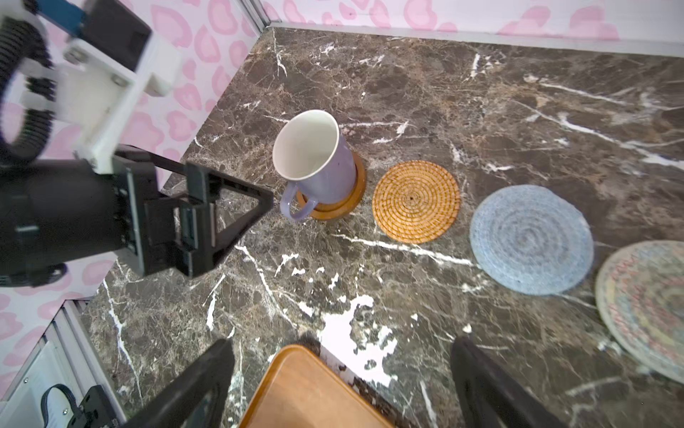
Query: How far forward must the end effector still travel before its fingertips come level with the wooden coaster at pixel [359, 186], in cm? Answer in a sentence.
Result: The gripper's remaining advance to be level with the wooden coaster at pixel [359, 186] is 25.0 cm.
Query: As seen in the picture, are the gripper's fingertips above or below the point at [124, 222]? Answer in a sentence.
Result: The gripper's fingertips appear below the point at [124, 222] in the picture.
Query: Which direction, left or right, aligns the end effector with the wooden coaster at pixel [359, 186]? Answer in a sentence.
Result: The wooden coaster at pixel [359, 186] is positioned to the gripper's right.
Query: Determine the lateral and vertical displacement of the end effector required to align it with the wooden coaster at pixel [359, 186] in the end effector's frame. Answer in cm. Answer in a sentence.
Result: The in-plane displacement from the gripper axis to the wooden coaster at pixel [359, 186] amounts to 3.1 cm right and 3.0 cm down.
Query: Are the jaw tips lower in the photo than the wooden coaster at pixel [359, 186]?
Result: Yes.
